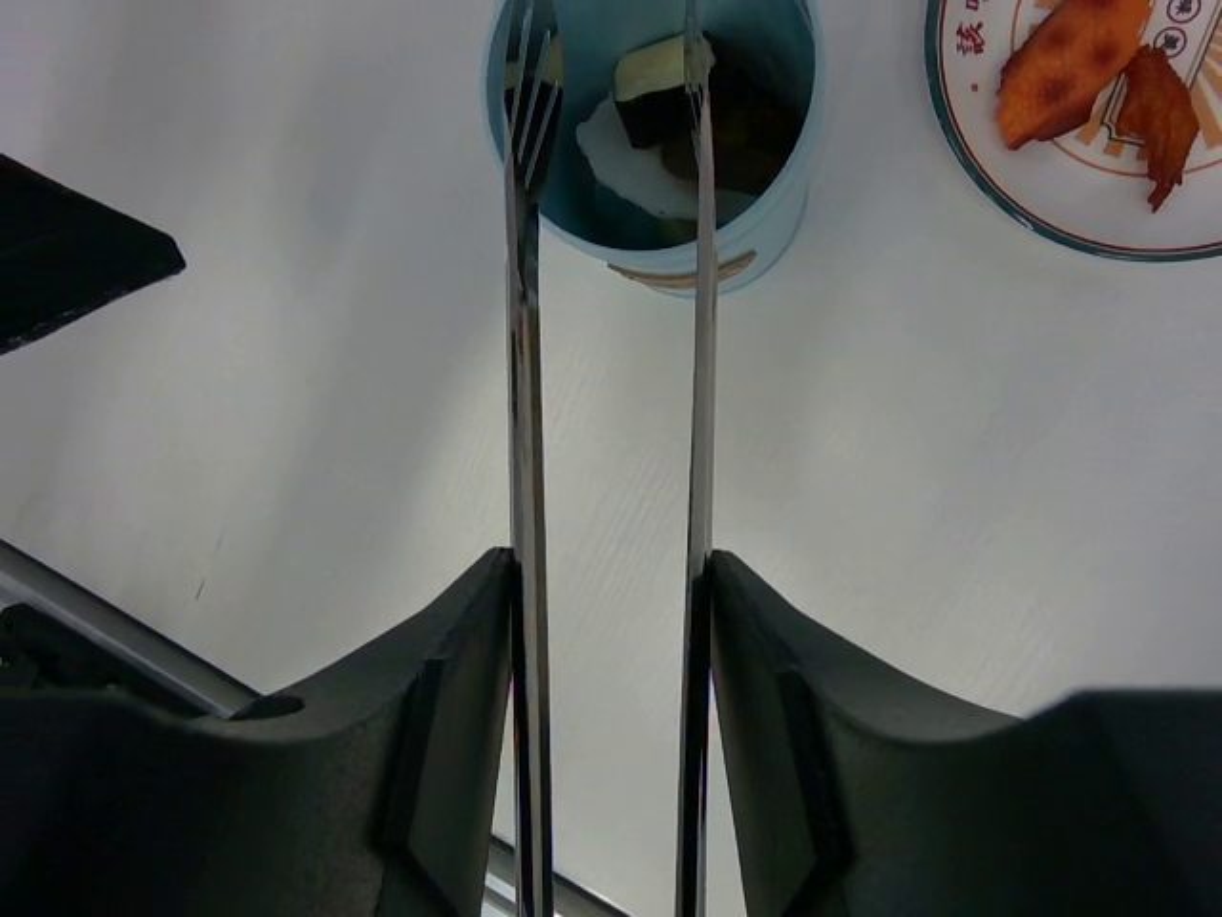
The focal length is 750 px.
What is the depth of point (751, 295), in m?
0.371
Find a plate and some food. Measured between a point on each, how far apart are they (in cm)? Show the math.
Plate: pixel (1075, 190), depth ≈ 32.7 cm
Food: pixel (1156, 115), depth ≈ 30.4 cm
Offset in the image plane ≈ 2.9 cm
Depth offset = 32.7 - 30.4 = 2.3 cm
Total distance = sqrt(offset in the image plane^2 + depth offset^2) = sqrt(2.9^2 + 2.3^2) = 3.7 cm
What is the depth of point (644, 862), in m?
0.428
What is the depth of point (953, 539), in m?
0.367
